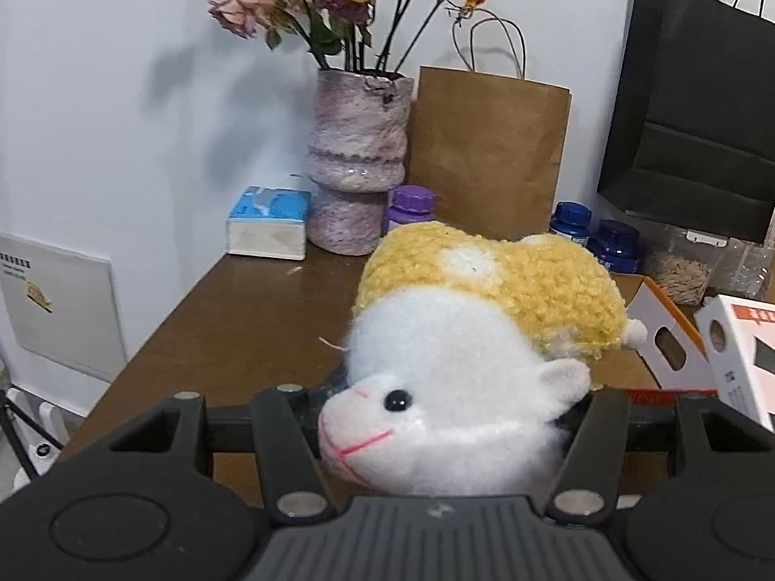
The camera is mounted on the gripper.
Is the plush hamster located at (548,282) on the right-hand or left-hand side of the flower vase in this picture? Answer: Right.
is the flower vase narrow enough for a gripper opening of 20 cm? True or false? Answer: True.
What vertical direction in the picture is the flower vase from the plush hamster, up or down? Answer: Up.
The plush hamster doesn't move, so does the flower vase have to travel farther from the camera or closer to the camera to get to it? Answer: Closer.
